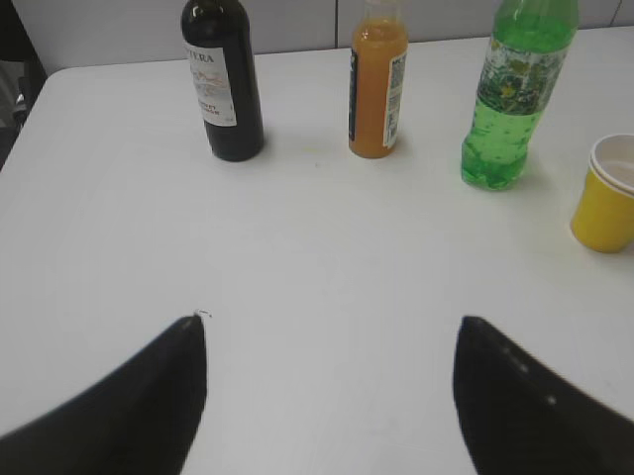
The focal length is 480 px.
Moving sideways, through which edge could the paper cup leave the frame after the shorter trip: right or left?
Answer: right
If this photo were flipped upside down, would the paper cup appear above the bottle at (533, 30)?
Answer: yes
